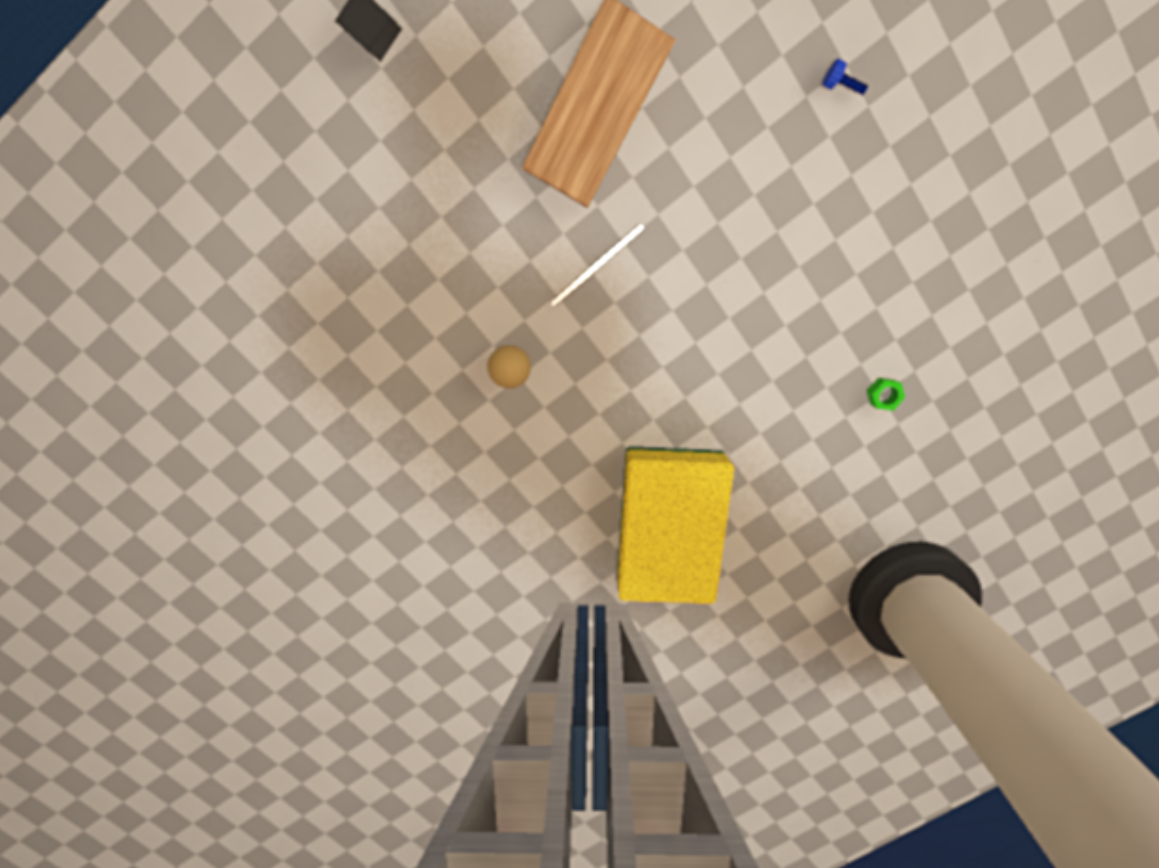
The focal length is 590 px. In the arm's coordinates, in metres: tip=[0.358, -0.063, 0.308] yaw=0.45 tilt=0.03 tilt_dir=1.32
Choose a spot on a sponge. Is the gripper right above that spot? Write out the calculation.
Sponge: pixel (672, 523)
Where the gripper would land: (585, 362)
Gap right in the picture: about 0.059 m
Gap up in the picture: about -0.102 m
Picture right, in the arm's axes = (cos(yaw), sin(yaw)) = (cos(0.45), sin(0.45)) = (0.900, 0.435)
Picture up, in the arm's axes = (-sin(yaw), cos(yaw)) = (-0.435, 0.900)
Move = gap right * picture right + gap up * picture up = 0.059 * (0.900, 0.435) + (-0.102) * (-0.435, 0.900) = (0.097, -0.066) m
New position = tip + move = (0.358, -0.063) + (0.097, -0.066) = (0.455, -0.129) m
Length of the move = sqrt(0.097^2 + (-0.066)^2) = 0.117 m
Lined up (within 0.02 m)? 0.117 >= 0.02, so no
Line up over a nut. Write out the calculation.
Nut: pixel (893, 397)
Where the gripper would land: (585, 362)
Gap right in the picture: about 0.203 m
Gap up in the picture: about -0.019 m
Picture right, in the arm's axes = (cos(yaw), sin(yaw)) = (cos(0.45), sin(0.45)) = (0.900, 0.435)
Picture up, in the arm's axes = (-sin(yaw), cos(yaw)) = (-0.435, 0.900)
Move = gap right * picture right + gap up * picture up = 0.203 * (0.900, 0.435) + (-0.019) * (-0.435, 0.900) = (0.191, 0.071) m
New position = tip + move = (0.358, -0.063) + (0.191, 0.071) = (0.549, 0.008) m
Length of the move = sqrt(0.191^2 + 0.071^2) = 0.204 m
Lined up to begin with (within 0.02 m)? 0.204 >= 0.02, so no
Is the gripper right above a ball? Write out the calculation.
Ball: pixel (508, 367)
Where the gripper would land: (585, 362)
Gap right in the picture: about -0.047 m
Gap up in the picture: about 0.002 m
Picture right, in the arm's axes = (cos(yaw), sin(yaw)) = (cos(0.45), sin(0.45)) = (0.900, 0.435)
Picture up, in the arm's axes = (-sin(yaw), cos(yaw)) = (-0.435, 0.900)
Move = gap right * picture right + gap up * picture up = -0.047 * (0.900, 0.435) + 0.002 * (-0.435, 0.900) = (-0.043, -0.019) m
New position = tip + move = (0.358, -0.063) + (-0.043, -0.019) = (0.315, -0.082) m
Length of the move = sqrt((-0.043)^2 + (-0.019)^2) = 0.047 m
Lined up (within 0.02 m)? 0.047 >= 0.02, so no
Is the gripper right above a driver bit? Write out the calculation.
Driver bit: pixel (597, 265)
Where the gripper would land: (585, 362)
Gap right in the picture: about 0.006 m
Gap up in the picture: about 0.061 m
Picture right, in the arm's axes = (cos(yaw), sin(yaw)) = (cos(0.45), sin(0.45)) = (0.900, 0.435)
Picture up, in the arm's axes = (-sin(yaw), cos(yaw)) = (-0.435, 0.900)
Move = gap right * picture right + gap up * picture up = 0.006 * (0.900, 0.435) + 0.061 * (-0.435, 0.900) = (-0.021, 0.058) m
New position = tip + move = (0.358, -0.063) + (-0.021, 0.058) = (0.337, -0.005) m
Length of the move = sqrt((-0.021)^2 + 0.058^2) = 0.062 m
Lined up (within 0.02 m)? 0.062 >= 0.02, so no
